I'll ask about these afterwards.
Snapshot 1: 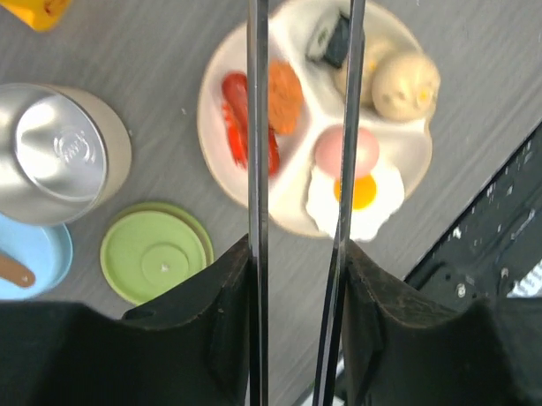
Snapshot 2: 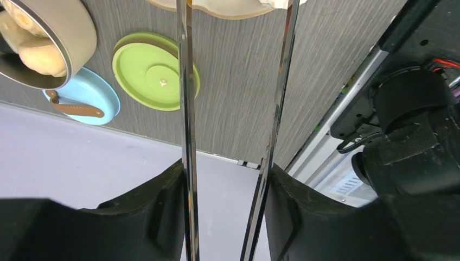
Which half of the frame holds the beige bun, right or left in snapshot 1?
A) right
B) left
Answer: A
